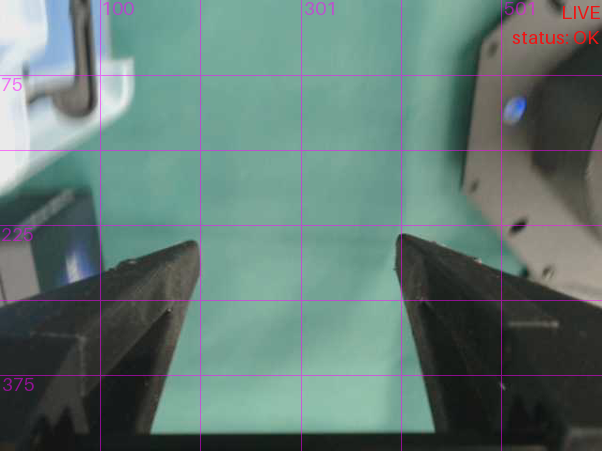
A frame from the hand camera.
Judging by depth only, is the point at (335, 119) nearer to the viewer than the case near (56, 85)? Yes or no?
No.
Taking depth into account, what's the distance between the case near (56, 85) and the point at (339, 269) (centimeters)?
22.4 cm.
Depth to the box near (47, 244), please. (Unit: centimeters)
35.0 cm.
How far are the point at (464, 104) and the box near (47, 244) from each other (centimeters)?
26.4 cm.
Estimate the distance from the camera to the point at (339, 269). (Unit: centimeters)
42.7 cm.
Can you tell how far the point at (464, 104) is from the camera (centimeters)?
38.3 cm.
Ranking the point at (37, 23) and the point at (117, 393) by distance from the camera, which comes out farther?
The point at (37, 23).
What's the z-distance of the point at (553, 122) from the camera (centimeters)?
34.9 cm.
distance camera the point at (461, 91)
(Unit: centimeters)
38.0 cm.
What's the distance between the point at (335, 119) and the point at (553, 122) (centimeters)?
12.9 cm.
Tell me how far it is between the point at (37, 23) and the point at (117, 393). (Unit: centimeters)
16.6 cm.
